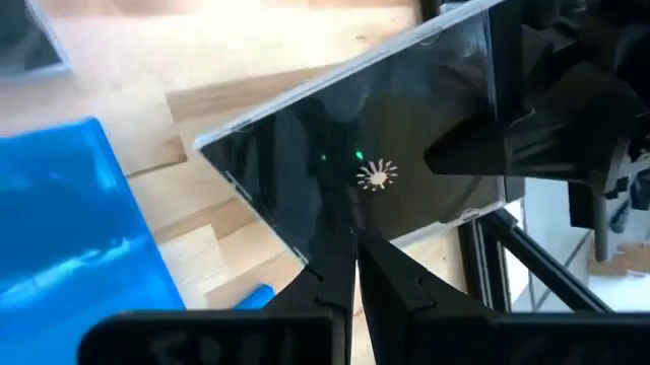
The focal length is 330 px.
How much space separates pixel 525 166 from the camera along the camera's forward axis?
0.16 metres

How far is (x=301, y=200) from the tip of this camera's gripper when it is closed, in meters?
0.07

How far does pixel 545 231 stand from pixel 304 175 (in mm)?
3041

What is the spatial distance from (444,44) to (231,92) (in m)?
0.14

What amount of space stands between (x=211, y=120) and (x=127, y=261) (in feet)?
0.33

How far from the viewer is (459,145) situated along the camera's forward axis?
0.528ft

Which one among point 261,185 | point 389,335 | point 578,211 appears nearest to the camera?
point 389,335

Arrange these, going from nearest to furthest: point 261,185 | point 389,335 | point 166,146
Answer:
point 389,335
point 261,185
point 166,146

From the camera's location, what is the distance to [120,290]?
0.602 feet

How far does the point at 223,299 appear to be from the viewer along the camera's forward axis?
227 millimetres

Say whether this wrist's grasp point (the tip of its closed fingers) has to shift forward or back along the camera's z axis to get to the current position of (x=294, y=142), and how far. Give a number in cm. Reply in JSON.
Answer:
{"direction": "forward", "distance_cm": 4.2}

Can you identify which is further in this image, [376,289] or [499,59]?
[499,59]

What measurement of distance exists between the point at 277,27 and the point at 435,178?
16.3 cm

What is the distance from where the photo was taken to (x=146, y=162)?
194 millimetres

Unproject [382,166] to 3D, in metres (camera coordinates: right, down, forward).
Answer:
(0.028, -0.010, 0.167)

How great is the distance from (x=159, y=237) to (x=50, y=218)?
54mm

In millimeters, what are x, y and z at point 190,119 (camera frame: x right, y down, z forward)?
(-87, -43, 208)

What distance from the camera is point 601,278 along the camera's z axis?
3.28 m

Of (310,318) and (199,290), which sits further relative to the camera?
(199,290)

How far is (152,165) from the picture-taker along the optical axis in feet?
0.64

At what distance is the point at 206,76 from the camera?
0.21 metres

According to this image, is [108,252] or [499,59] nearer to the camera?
[499,59]

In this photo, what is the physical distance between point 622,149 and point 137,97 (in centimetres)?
24.0

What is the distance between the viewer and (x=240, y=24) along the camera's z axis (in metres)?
0.23

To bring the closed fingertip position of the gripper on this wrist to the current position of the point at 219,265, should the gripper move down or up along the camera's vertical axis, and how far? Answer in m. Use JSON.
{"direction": "down", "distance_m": 0.035}

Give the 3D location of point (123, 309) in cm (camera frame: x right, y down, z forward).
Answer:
(-11.6, 7.0, 18.5)

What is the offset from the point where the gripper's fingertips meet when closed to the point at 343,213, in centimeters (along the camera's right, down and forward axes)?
(-0.1, -0.4, 7.4)
